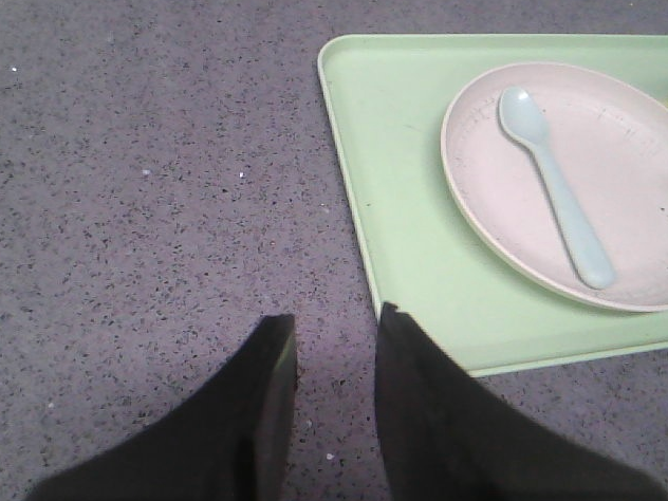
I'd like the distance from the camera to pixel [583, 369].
29.3cm

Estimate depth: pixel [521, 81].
38.1cm

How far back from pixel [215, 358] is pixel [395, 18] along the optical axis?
16.5cm

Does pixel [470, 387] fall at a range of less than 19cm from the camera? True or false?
True

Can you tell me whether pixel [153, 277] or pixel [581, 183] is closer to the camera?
Pixel [153, 277]

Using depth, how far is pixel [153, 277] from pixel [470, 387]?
23.3cm

